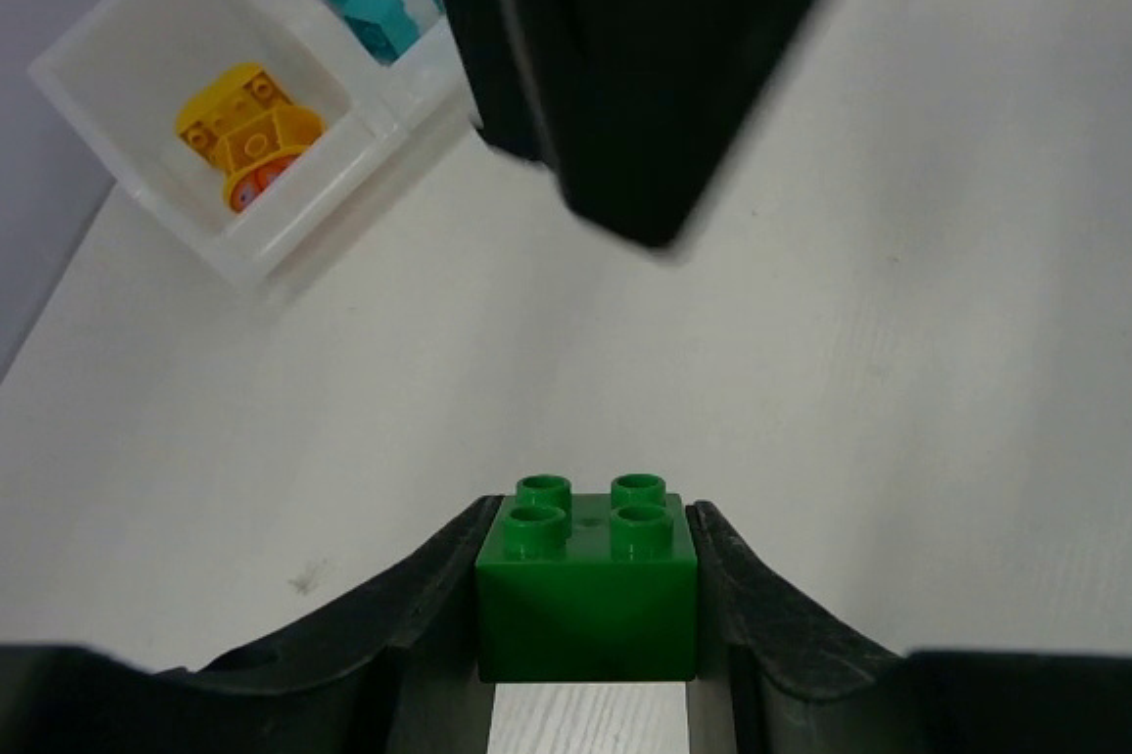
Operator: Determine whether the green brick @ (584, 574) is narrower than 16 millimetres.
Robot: nope
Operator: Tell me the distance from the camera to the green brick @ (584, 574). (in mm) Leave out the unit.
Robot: 104
